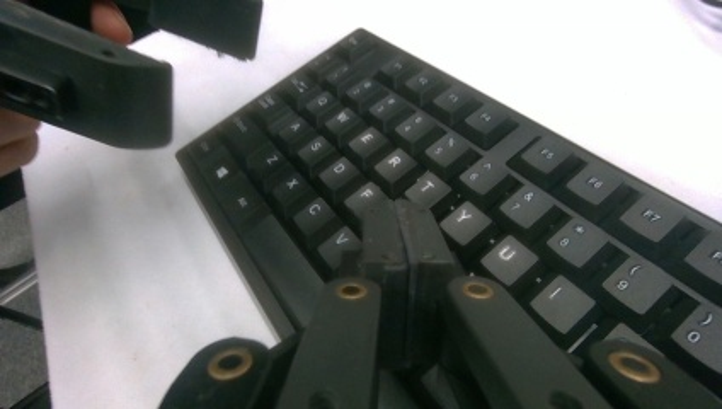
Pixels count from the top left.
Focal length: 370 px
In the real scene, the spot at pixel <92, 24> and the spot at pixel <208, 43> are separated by 4.2 cm, point to point.
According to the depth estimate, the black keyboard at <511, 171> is 13.6 cm from the camera.
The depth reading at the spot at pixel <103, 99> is 8.0 cm.
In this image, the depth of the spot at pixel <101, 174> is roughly 22.0 cm.
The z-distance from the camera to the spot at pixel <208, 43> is 14.5 cm.
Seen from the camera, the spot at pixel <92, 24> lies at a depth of 13.9 cm.
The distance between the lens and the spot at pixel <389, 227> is 8.8 cm.
